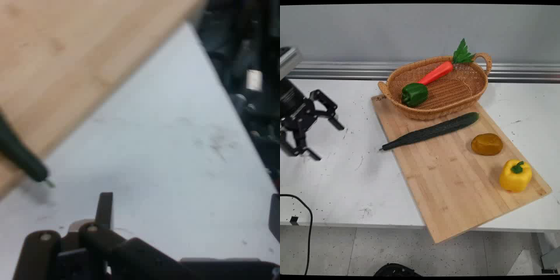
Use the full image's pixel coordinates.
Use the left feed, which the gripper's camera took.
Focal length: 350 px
Operator: Distance of the board at column 60, row 63 from the lens? Measure in cm. Digits only.
Robot: 39.9
Operator: Distance of point column 146, row 181 from the lens? Measure in cm. Digits only.
Robot: 38.4
Operator: Distance of point column 82, row 193 from the lens? Measure in cm. Digits only.
Robot: 38.2
Operator: Distance of point column 6, row 211 from the lens? Measure in cm. Digits only.
Robot: 37.7
Operator: Distance of point column 57, row 128 from the lens? Measure in cm. Digits only.
Robot: 38.2
Operator: Distance of point column 2, row 164 from the lens? Measure in cm. Digits only.
Robot: 36.2
Operator: Give an estimate of the distance between point column 82, row 193 and the board at column 60, row 63. Measure in cm. Digits only.
Robot: 14.8
